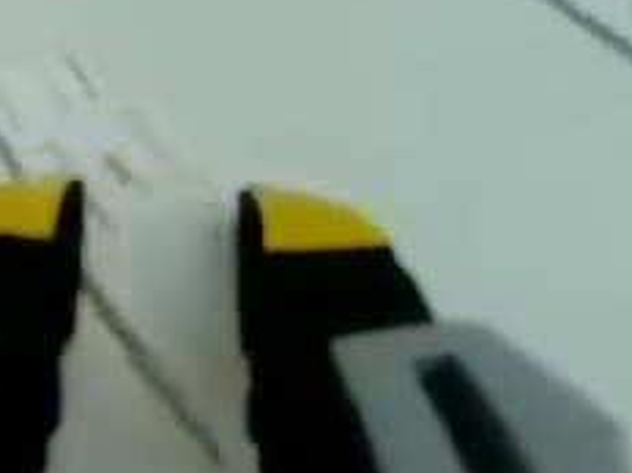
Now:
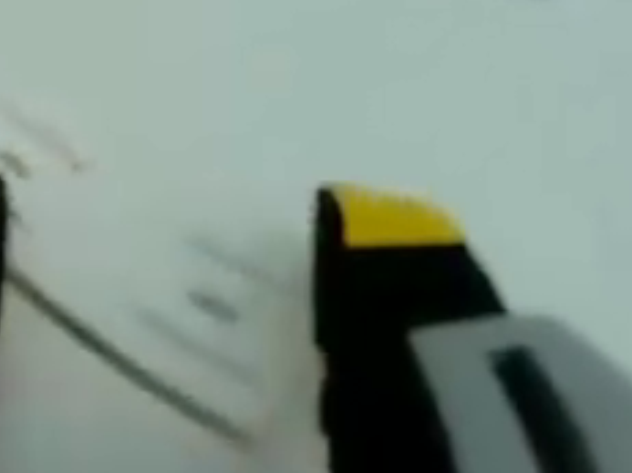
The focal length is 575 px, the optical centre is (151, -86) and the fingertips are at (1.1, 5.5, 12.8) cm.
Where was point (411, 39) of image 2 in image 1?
[543, 113]
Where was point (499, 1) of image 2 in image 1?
out of view
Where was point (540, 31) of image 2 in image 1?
out of view
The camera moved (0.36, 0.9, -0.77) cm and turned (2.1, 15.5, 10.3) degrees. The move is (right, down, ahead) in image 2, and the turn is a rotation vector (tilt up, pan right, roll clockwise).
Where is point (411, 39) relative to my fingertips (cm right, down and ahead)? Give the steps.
Same point in image 1: (543, 113)
Lens distortion: too large to triangulate
Depth by eye ≈ 19.0 cm
Right of the camera ≈ 9.4 cm
Down from the camera ≈ 4.5 cm
Offset = (right, down, depth) - fingertips = (9.4, 4.5, 19.0) - (1.1, 5.5, 12.8) = (8.3, -1.0, 6.2) cm
If I closed now, would that point be between the fingertips? no
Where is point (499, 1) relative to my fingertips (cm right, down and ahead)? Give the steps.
Same point in image 1: out of view, so can't triangulate
Depth by eye ≈ 21.2 cm
Right of the camera ≈ 14.9 cm
Down from the camera ≈ 3.7 cm
Offset = (right, down, depth) - fingertips = (14.9, 3.7, 21.2) - (1.1, 5.5, 12.8) = (13.8, -1.8, 8.4) cm
If I closed now, would that point be between the fingertips? no
